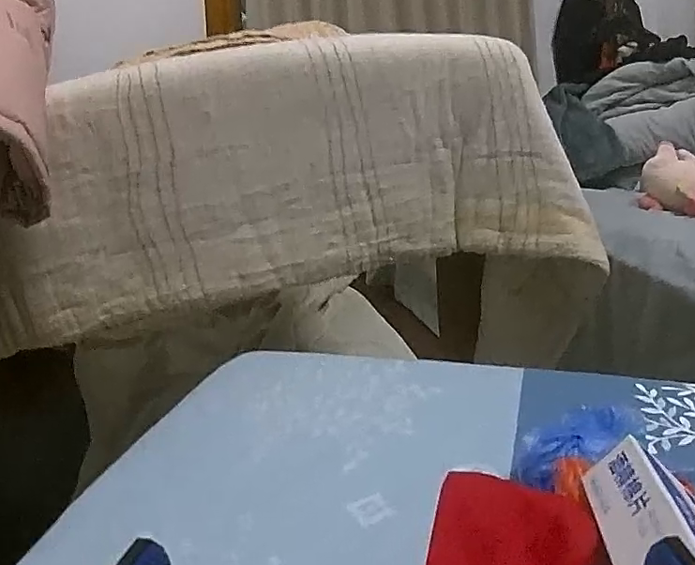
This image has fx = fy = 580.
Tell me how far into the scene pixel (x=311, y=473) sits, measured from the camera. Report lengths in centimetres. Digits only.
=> 35.8
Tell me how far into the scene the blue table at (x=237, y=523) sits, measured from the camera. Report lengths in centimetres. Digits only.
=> 31.9
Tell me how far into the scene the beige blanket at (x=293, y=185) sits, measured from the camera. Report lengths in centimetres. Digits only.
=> 61.9
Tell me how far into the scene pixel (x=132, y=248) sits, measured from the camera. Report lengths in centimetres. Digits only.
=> 58.7
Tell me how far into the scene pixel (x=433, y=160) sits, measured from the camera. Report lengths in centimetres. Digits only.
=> 66.3
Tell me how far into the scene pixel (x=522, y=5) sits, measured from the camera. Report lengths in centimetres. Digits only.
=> 272.6
